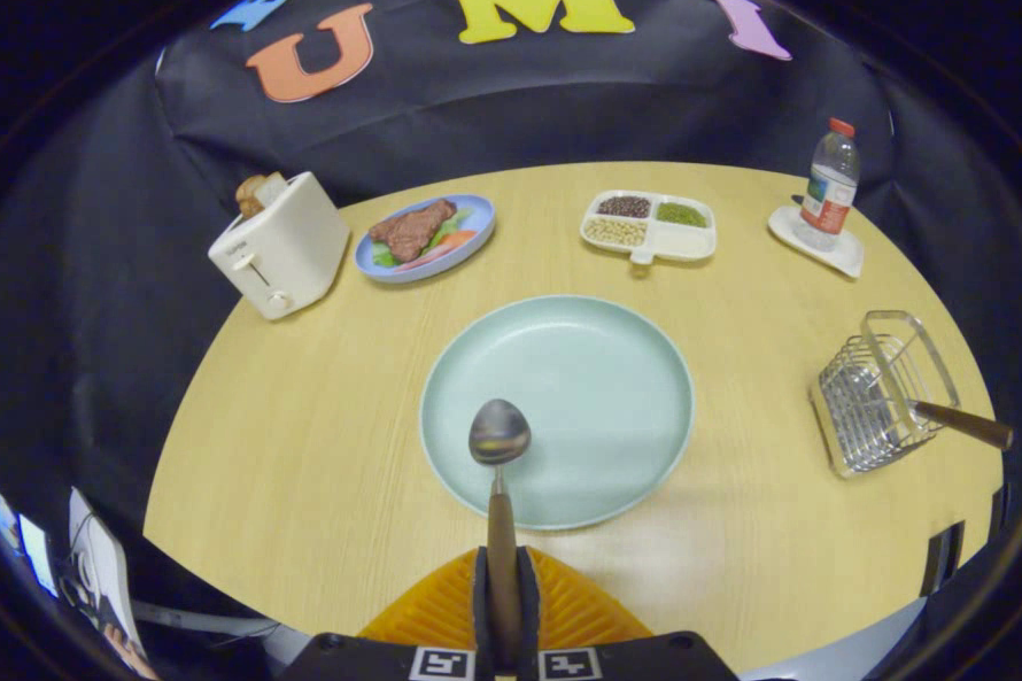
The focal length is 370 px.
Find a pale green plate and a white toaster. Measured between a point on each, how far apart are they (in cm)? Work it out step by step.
Pale green plate: pixel (596, 371), depth: about 28.8 cm
White toaster: pixel (280, 256), depth: about 34.8 cm
Gap in the image plane: about 38.2 cm
Depth gap = 34.8 - 28.8 = 6.0 cm
Straight-line distance = sqrt(gap in the image plane^2 + depth gap^2) = sqrt(38.2^2 + 6.0^2) = 38.7 cm
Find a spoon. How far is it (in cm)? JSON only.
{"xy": [500, 451], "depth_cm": 20.4}
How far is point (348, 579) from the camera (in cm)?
22.9
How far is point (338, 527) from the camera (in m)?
0.258
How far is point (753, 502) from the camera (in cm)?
20.4
